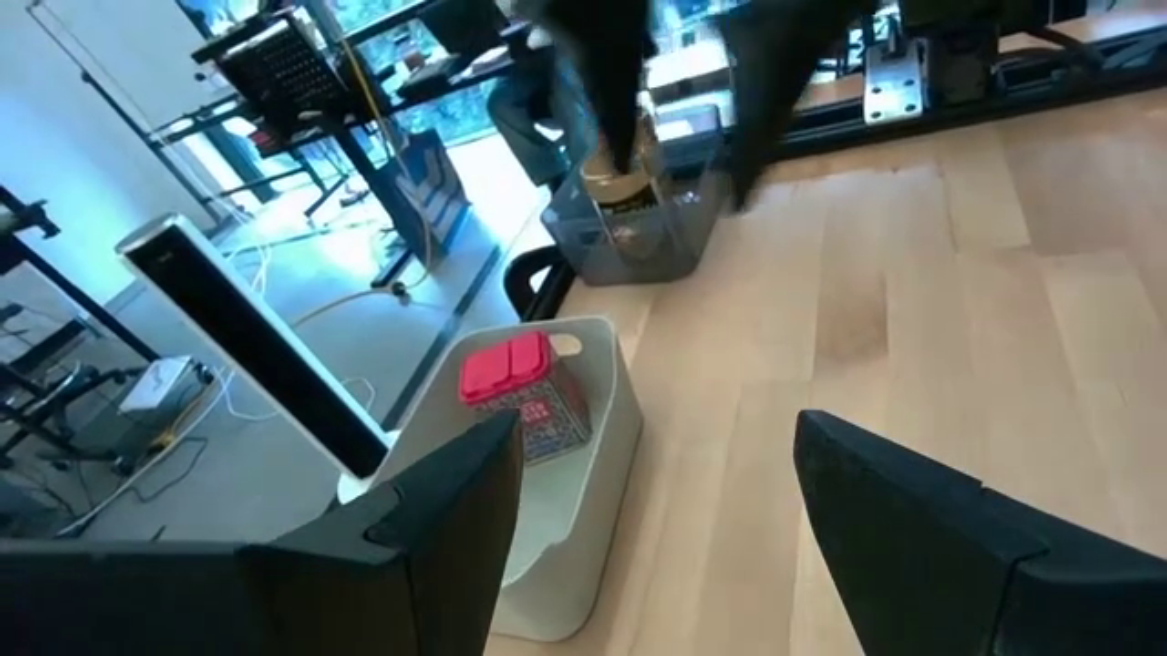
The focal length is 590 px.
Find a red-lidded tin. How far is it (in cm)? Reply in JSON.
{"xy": [516, 376], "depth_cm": 38.7}
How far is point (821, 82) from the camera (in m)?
0.700
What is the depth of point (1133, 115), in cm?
46.8
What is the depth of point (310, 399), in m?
1.524
